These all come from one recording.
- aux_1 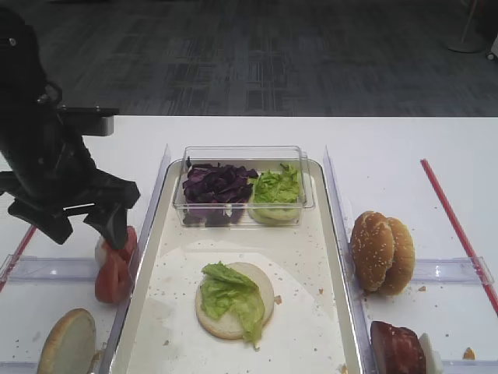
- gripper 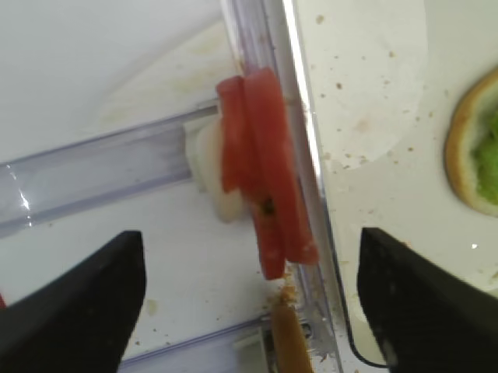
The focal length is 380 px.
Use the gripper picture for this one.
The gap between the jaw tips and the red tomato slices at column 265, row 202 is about 3.2cm.
